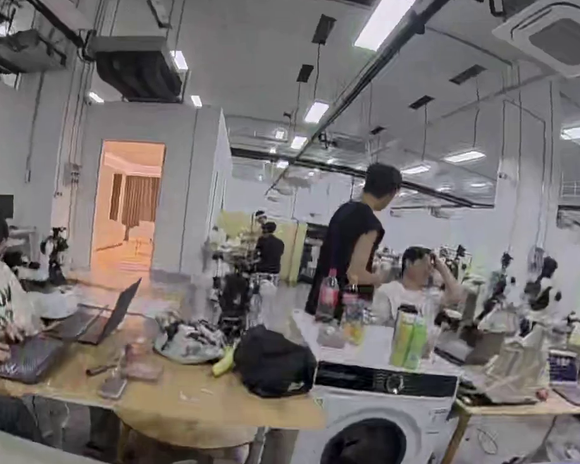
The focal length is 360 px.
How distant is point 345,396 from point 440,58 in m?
7.316

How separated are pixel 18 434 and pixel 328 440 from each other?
1.098 metres

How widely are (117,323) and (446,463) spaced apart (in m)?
1.467

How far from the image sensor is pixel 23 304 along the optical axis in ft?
4.630

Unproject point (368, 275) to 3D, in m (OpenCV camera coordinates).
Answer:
(0.374, 0.194, 1.695)

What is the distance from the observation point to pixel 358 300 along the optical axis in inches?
58.10

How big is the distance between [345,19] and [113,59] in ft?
13.365

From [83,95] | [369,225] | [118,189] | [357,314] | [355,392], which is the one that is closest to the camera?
[355,392]

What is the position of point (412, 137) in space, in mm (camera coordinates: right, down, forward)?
(3180, -2452, 8958)

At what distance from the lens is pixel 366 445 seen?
117.8 cm

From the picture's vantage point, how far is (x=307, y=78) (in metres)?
8.363

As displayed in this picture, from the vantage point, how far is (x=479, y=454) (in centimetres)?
212.1

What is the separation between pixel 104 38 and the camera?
161.86 inches

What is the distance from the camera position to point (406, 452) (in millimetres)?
1191

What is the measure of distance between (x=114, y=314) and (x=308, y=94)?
8.517m

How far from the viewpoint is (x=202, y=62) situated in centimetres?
761.9

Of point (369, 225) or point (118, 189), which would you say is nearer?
point (369, 225)

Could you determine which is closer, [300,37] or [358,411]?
[358,411]

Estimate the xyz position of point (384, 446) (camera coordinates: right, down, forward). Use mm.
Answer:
(402, 779, 1194)

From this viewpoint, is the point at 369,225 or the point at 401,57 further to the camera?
the point at 401,57

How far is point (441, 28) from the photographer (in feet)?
18.041

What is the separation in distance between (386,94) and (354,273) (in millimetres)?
8019

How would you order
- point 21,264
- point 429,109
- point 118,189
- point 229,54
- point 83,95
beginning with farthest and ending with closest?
point 429,109
point 229,54
point 118,189
point 83,95
point 21,264
